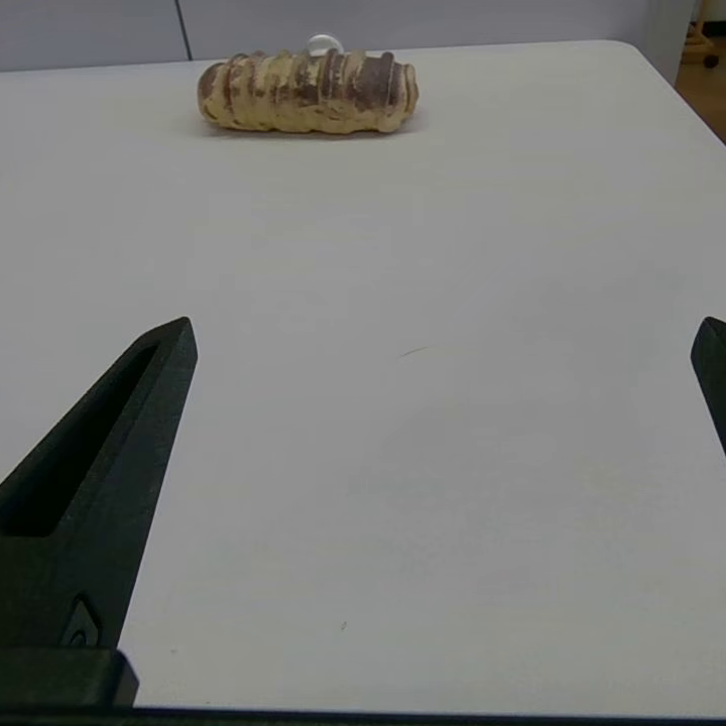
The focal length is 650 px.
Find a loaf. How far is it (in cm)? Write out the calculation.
Pixel: (308, 92)
Edge pixels: (198, 91), (417, 91)
Apparent size = 417 − 198 = 219 px
True size ≈ 15.6 cm
Depth = focal length × true size ÷ apparent size = 650 × 15.6 ÷ 219 = 46.3 cm
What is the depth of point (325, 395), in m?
0.275
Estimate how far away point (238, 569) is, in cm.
21.7
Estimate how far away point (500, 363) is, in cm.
28.4
